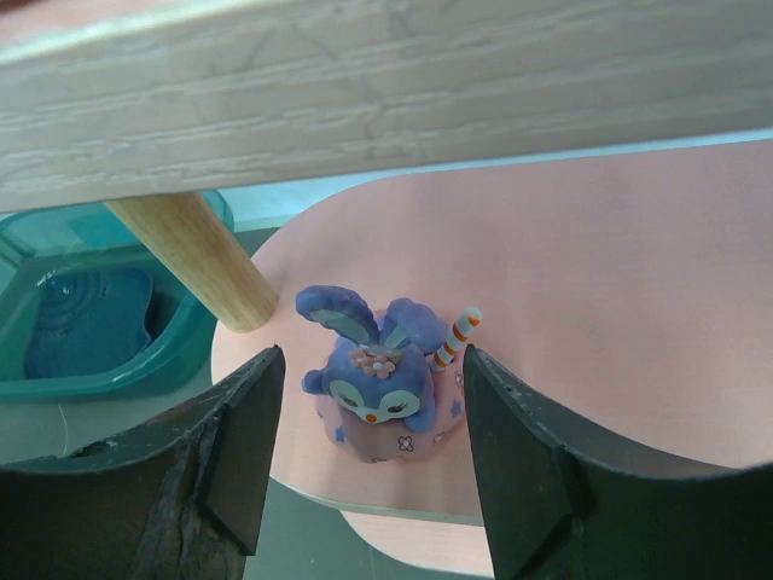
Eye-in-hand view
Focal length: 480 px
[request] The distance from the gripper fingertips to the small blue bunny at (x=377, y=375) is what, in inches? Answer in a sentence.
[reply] The small blue bunny at (x=377, y=375) sits 0.4 in from the gripper's fingertips.
